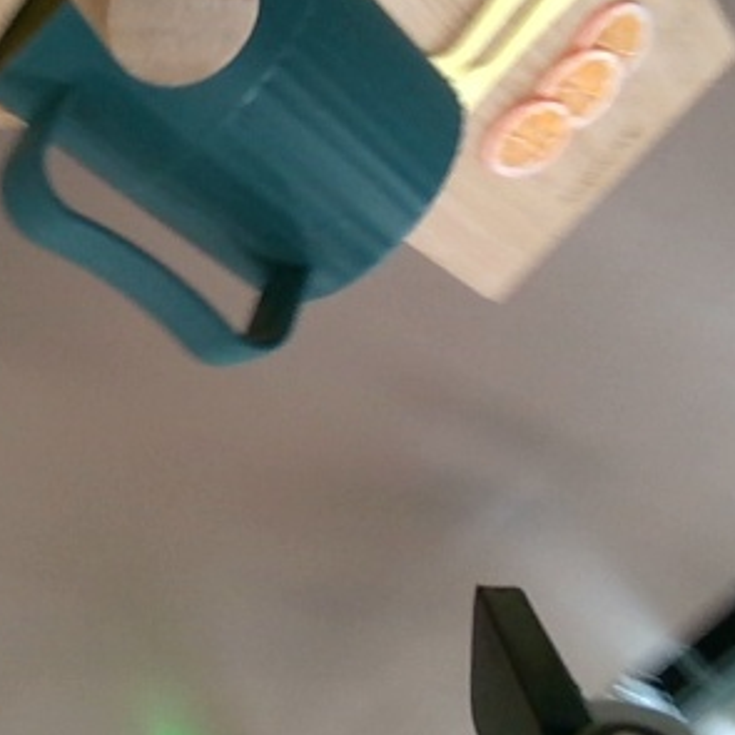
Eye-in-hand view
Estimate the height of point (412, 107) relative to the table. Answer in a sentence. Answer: Its height is 256 mm.
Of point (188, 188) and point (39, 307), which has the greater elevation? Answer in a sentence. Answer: It's point (188, 188).
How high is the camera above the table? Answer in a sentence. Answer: It's 415 mm up.
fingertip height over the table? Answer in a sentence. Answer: I'd estimate 334 mm.
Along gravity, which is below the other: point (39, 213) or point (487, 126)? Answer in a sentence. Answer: Point (487, 126) is lower.
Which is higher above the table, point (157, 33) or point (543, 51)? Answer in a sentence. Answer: Point (157, 33) is higher.
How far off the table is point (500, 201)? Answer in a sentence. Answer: Its height is 17 mm.
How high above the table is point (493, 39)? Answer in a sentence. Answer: It's 21 mm up.
